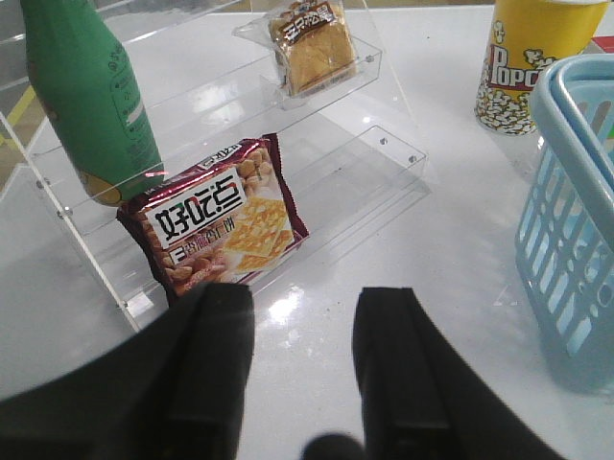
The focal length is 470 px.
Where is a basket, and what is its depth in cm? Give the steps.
Pixel: (566, 230)
Endpoints: (564, 59), (564, 383)
Size in pixels = 383 - 59 = 324 px
Real size ≈ 25.5 cm
Distance from the camera = focal length · real size / size in pixels = 470 · 25.5 / 324 = 37.0 cm
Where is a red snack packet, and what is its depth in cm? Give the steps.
Pixel: (223, 222)
Endpoints: (149, 261), (287, 187)
Size in pixels = √((287 - 149)² + (261 - 187)²) = 157 px
Real size ≈ 13.6 cm
Distance from the camera = focal length · real size / size in pixels = 470 · 13.6 / 157 = 40.7 cm
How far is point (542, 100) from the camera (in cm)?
33.6
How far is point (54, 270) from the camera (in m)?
0.470
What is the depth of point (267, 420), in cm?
36.5
